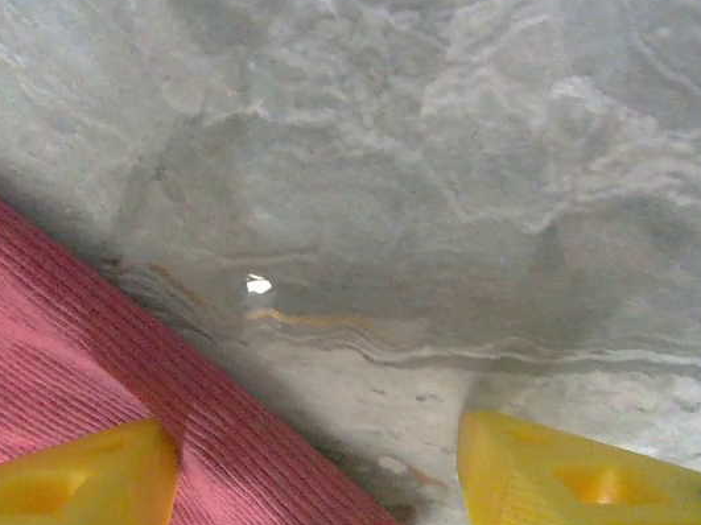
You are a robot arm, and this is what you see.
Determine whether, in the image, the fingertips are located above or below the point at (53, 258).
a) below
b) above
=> a
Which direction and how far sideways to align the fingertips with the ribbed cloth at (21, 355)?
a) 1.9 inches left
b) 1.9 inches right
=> a
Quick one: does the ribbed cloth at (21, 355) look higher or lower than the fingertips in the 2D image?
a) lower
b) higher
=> b
